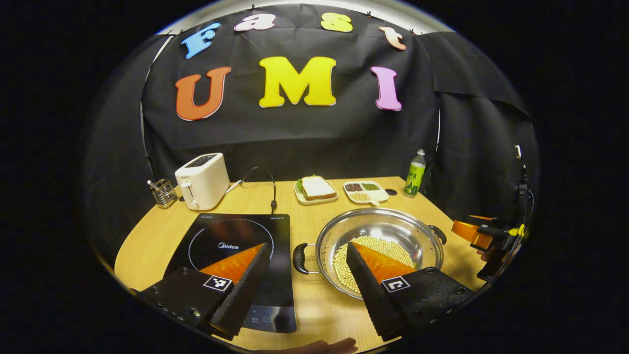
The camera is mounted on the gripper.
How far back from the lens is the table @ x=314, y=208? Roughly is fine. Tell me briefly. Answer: 19 inches or so.
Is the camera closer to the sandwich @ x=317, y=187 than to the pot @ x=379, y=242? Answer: No.
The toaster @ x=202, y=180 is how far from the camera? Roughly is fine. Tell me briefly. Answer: The toaster @ x=202, y=180 sits about 15 inches away.
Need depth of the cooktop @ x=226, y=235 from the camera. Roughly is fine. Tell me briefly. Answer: Roughly 12 inches from the viewpoint.
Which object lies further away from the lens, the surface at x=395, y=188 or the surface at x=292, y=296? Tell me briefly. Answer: The surface at x=395, y=188, by depth.
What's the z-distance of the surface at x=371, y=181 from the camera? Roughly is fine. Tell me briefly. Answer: It's 25 inches away.
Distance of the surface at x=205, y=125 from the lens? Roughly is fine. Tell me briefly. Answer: The camera is 22 inches from the surface at x=205, y=125.
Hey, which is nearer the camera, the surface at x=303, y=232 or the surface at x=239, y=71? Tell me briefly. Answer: Going with the surface at x=303, y=232.
